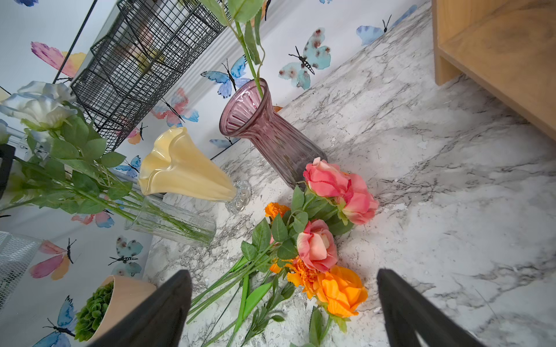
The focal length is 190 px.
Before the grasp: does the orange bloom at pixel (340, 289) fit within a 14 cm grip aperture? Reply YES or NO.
YES
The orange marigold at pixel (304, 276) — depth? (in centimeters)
29.1 cm
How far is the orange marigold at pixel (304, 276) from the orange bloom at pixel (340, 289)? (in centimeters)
5.5 cm
